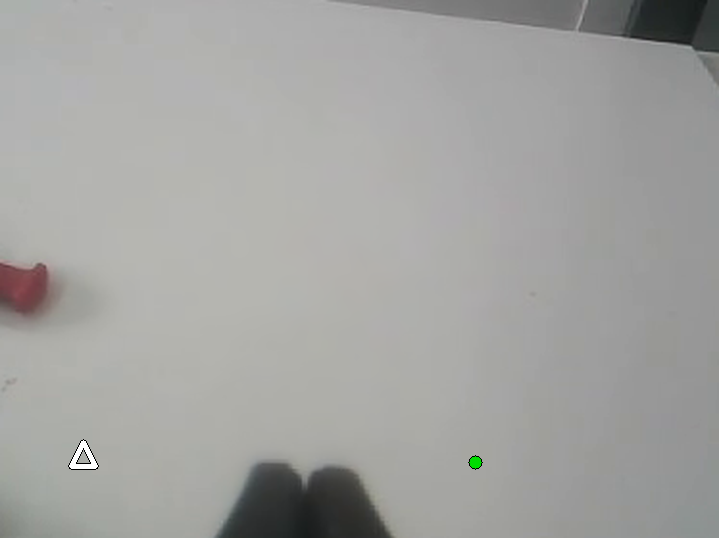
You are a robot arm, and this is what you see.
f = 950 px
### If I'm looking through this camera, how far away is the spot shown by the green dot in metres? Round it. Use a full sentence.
The photo places the spot shown by the green dot at a depth of 0.34 m.

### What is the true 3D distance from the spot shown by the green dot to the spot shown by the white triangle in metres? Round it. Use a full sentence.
Taking depth into account, the spot shown by the green dot and the spot shown by the white triangle are 0.13 m apart.

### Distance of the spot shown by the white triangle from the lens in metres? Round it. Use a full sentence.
The camera's distance to the spot shown by the white triangle comes out to 0.30 m.

